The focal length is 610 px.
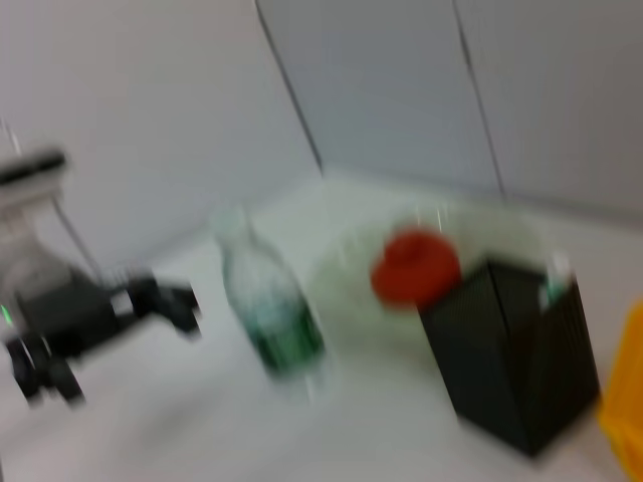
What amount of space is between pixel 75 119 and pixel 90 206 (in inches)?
4.95

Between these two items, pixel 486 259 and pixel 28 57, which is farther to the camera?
pixel 28 57

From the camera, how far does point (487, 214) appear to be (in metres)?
0.598

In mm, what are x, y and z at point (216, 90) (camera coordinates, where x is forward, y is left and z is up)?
(952, 174, 237)

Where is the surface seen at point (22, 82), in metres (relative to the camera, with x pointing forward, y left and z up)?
(0.826, 0.411, 0.215)

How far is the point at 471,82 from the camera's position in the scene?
0.679 meters

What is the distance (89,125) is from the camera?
0.878 metres

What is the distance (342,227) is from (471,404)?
0.415 metres

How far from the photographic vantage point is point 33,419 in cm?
62.9

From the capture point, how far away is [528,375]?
14.65 inches

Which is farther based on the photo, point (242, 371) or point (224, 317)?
point (224, 317)

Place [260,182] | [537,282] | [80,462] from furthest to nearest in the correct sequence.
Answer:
[260,182] > [80,462] > [537,282]

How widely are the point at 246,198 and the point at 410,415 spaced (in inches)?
24.74

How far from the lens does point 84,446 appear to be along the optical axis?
1.836 ft

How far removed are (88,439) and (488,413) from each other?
0.372 m

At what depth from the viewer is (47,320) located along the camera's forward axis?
1.420 ft

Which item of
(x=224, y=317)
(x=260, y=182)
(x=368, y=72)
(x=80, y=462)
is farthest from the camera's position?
(x=260, y=182)

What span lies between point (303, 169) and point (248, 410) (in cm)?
59.6

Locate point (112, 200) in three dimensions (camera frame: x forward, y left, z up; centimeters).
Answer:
(91.7, 32.4, 6.4)

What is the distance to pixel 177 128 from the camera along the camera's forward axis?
937mm

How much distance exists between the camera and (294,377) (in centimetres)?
52.9

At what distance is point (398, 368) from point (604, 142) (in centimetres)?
29.4

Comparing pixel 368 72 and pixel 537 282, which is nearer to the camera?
pixel 537 282
